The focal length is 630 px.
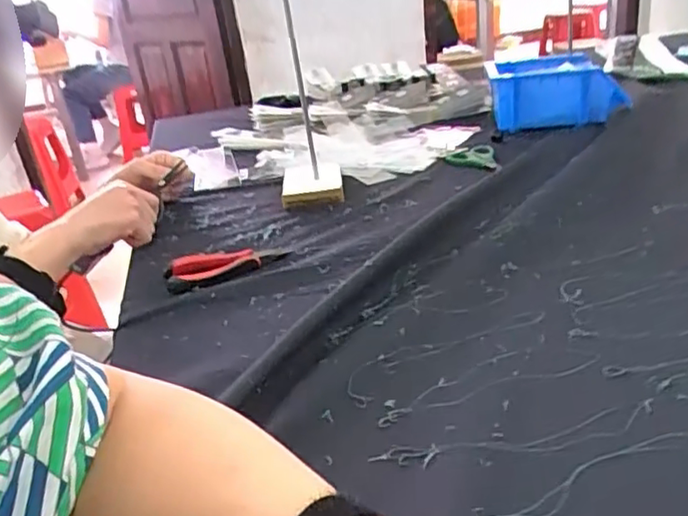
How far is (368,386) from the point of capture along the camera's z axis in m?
0.40

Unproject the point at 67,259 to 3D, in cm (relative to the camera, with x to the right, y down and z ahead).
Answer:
(-27.5, 0.1, 62.5)

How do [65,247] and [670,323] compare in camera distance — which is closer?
[670,323]

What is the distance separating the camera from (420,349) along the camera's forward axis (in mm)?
436

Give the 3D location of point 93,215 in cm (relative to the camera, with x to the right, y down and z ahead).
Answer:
(-24.6, -4.2, 61.8)

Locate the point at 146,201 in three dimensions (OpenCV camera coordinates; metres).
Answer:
(-0.213, -0.061, 0.680)

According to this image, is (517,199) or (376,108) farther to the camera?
(376,108)

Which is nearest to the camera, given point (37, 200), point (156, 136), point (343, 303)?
point (343, 303)

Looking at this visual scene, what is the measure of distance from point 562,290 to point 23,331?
0.38 metres

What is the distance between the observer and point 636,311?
17.42 inches

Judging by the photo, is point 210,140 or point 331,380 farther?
point 210,140

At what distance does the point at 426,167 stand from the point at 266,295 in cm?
34.4

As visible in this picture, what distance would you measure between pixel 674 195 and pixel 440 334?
0.32 meters

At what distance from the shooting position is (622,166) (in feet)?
2.21

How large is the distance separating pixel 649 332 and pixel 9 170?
229.6 cm

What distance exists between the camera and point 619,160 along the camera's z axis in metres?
0.68

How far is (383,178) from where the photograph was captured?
2.618 feet

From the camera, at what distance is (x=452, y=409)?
0.37 m

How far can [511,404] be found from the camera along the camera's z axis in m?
0.37

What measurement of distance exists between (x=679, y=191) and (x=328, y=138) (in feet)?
1.57

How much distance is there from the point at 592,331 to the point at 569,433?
0.11 metres

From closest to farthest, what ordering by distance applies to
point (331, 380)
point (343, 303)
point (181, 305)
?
point (331, 380) < point (343, 303) < point (181, 305)

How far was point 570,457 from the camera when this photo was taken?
330 millimetres
